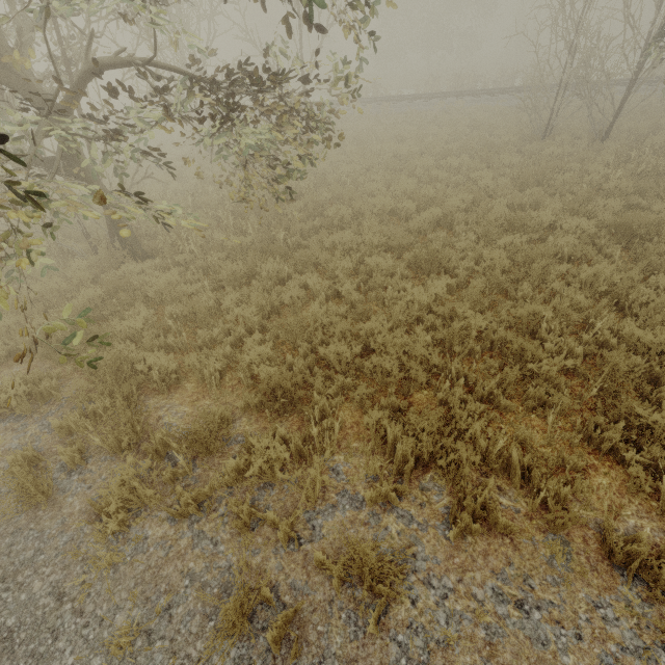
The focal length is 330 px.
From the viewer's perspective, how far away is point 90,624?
294cm

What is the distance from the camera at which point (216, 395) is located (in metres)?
4.94

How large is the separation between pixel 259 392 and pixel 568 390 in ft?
13.1

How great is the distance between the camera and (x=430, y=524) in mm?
3322

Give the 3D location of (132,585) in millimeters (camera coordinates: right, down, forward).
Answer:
(-1887, 2387, 3137)

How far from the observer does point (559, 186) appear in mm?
9188

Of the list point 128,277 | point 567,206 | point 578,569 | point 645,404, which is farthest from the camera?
point 567,206

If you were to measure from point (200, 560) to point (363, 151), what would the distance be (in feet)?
45.8

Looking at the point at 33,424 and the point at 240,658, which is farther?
the point at 33,424

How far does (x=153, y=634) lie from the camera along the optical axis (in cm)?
285

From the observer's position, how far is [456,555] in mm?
3100

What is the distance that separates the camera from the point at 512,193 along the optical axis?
891 cm

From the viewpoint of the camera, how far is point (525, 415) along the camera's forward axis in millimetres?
4305

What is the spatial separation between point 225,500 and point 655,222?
9.20 metres

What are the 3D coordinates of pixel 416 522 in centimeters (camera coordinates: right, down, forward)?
(84, 191, 335)

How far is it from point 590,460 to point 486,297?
9.79 ft

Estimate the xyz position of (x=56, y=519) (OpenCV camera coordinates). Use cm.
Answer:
(-305, 206, 367)

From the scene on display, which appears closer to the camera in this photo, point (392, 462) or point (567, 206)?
point (392, 462)

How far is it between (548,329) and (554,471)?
7.10 ft

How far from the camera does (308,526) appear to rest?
339cm

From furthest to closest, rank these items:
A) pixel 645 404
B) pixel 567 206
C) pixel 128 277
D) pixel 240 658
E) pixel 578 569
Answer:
pixel 567 206 > pixel 128 277 > pixel 645 404 > pixel 578 569 > pixel 240 658

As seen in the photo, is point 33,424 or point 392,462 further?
point 33,424

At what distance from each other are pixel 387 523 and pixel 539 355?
298 cm
